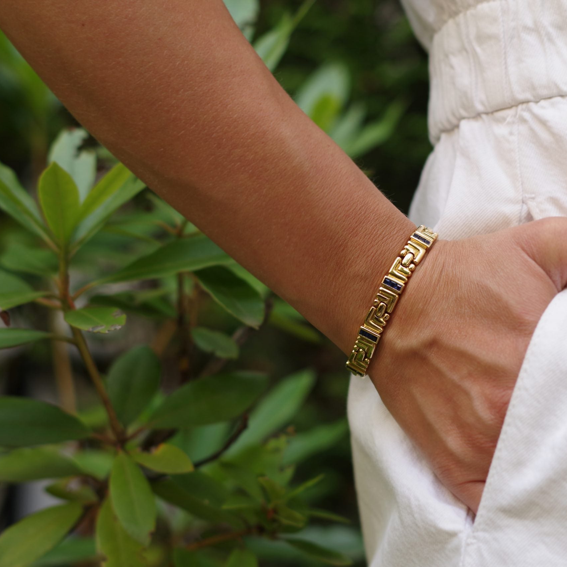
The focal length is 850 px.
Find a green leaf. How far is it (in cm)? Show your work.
Position in the image: (172, 260)
Opposite edges: (99, 282), (220, 248)
Size in the image = sqrt((220 - 99)^2 + (282 - 248)^2) = 126 px
Actual size: about 6.1 cm
Distance from the camera = focal length * actual size / size in the image = 850 * 6.1 / 126 = 41.2 cm
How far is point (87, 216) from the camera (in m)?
0.409
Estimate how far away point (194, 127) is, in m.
0.316
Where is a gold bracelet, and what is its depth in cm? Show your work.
Position in the image: (388, 298)
Opposite edges: (352, 371), (425, 228)
Size in the image = sqrt((425 - 352)^2 + (371 - 228)^2) = 161 px
Actual size: about 6.3 cm
Distance from the camera = focal length * actual size / size in the image = 850 * 6.3 / 161 = 33.3 cm
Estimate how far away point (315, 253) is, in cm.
33.2
